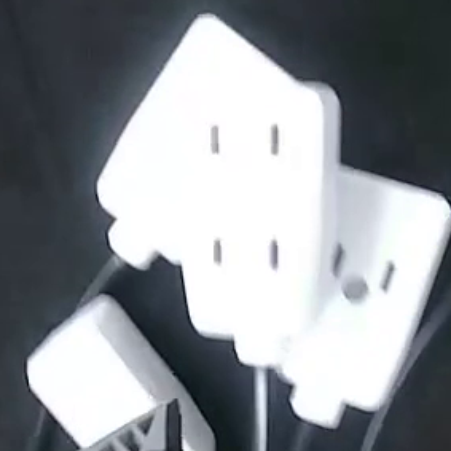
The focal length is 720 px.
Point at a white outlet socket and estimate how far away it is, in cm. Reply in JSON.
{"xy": [394, 225], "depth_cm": 16.1}
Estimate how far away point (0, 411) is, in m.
0.205
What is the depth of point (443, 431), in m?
0.186
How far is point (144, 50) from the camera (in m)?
0.184
